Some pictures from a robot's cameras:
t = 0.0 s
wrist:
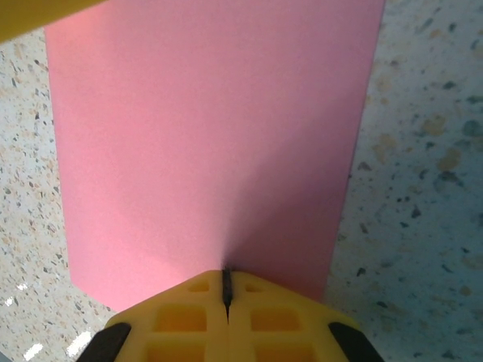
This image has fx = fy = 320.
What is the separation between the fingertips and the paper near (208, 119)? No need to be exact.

2 in

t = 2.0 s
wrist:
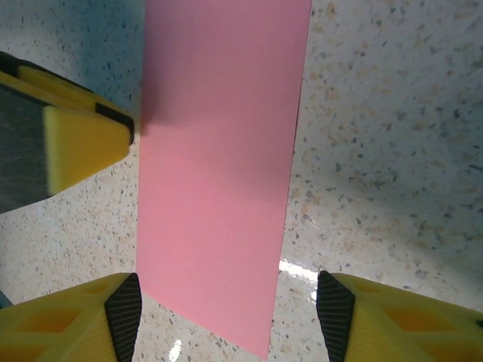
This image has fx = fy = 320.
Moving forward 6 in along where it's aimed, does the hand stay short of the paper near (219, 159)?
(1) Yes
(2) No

(2) No

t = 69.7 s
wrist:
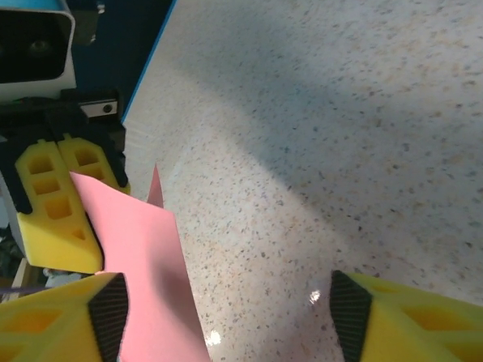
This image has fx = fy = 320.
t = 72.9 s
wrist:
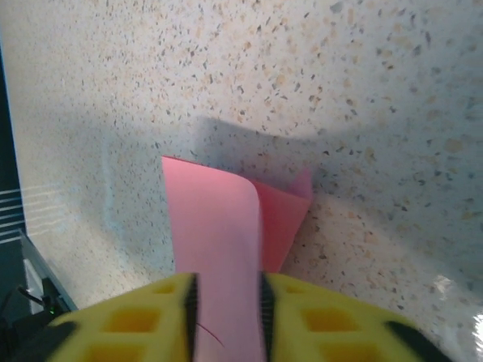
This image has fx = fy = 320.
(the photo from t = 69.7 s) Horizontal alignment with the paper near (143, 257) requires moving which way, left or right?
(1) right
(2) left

(2) left

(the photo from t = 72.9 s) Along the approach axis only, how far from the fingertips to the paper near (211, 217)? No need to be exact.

3 in

